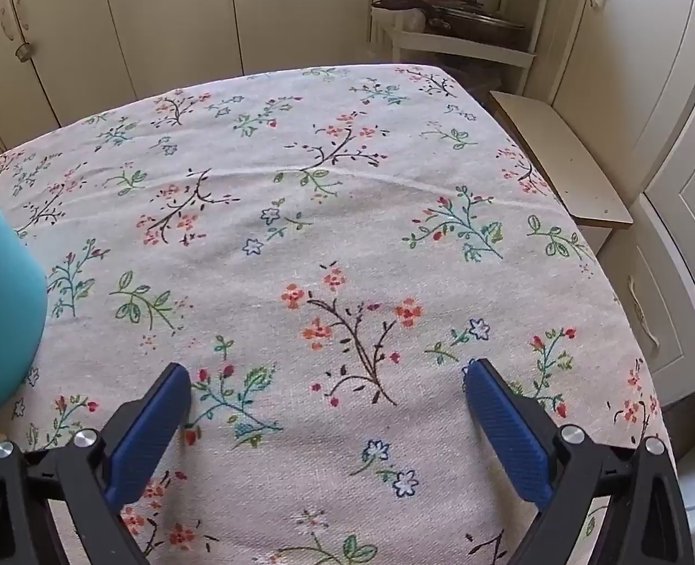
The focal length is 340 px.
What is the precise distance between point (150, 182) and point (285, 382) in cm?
14.1

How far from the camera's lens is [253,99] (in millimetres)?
211

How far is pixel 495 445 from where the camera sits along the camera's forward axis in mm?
87

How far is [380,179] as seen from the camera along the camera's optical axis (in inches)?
6.60

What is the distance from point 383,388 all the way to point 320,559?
0.064 meters

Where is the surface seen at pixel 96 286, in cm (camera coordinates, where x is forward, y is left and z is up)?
(13.0, 12.0, -0.3)

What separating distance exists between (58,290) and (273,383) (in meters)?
0.127

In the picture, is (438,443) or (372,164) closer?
(438,443)

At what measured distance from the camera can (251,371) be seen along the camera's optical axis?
11.5 cm

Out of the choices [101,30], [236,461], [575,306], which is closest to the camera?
[236,461]

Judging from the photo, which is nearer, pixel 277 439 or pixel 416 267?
pixel 277 439

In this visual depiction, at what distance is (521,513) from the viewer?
86 millimetres

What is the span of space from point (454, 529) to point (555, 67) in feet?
2.776

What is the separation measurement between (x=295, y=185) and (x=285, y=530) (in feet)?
0.496

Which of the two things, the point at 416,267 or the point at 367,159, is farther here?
the point at 367,159

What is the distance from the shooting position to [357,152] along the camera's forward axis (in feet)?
0.589

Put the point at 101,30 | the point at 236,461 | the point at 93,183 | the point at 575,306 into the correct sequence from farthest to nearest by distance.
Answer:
the point at 101,30
the point at 93,183
the point at 575,306
the point at 236,461

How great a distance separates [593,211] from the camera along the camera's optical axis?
0.417 meters

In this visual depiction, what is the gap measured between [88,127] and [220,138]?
0.478 feet

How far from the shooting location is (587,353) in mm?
118

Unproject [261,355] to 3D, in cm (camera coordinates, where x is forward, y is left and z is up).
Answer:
(11.9, 3.1, -2.7)

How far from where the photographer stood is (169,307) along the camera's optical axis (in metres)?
0.127

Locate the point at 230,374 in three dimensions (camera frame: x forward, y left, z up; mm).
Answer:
(114, 42, -34)
